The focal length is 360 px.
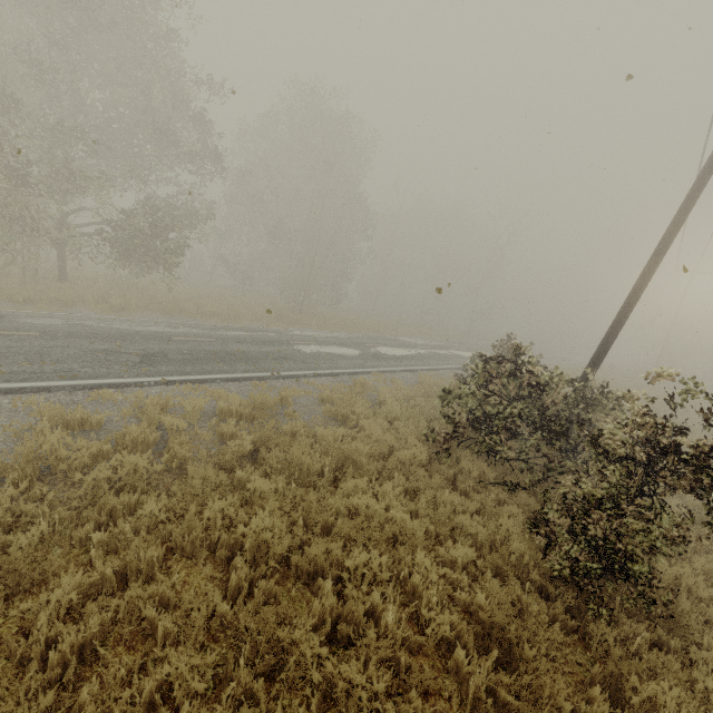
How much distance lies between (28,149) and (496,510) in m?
21.1

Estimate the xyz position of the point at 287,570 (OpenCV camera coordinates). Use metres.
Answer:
(-0.86, 2.71, 4.50)

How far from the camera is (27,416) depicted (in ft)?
20.7

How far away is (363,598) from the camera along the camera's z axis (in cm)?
409

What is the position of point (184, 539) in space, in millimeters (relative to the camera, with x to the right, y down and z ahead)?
(-2216, 2359, 4590)

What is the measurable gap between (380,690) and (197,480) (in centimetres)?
329

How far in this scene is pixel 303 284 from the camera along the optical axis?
2714 cm

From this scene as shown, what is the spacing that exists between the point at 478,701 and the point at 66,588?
13.0 ft

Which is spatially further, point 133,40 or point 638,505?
point 133,40

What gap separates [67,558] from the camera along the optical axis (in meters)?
4.06

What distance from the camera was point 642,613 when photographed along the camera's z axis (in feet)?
16.1

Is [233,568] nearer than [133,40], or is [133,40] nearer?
[233,568]

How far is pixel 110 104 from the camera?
54.4 ft

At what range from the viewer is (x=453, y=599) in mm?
4562

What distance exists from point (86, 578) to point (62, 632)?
2.04 ft

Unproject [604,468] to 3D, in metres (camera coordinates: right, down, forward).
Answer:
(3.37, 1.52, 4.85)

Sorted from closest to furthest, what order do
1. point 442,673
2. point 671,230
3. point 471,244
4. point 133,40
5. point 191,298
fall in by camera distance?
point 442,673
point 671,230
point 133,40
point 191,298
point 471,244

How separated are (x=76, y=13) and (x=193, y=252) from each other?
1816cm

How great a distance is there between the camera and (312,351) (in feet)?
49.8

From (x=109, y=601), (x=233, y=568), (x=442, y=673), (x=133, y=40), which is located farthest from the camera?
(x=133, y=40)

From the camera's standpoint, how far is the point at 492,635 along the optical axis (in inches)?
154

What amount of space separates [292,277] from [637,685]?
2657 centimetres

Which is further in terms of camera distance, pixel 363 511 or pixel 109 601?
pixel 363 511
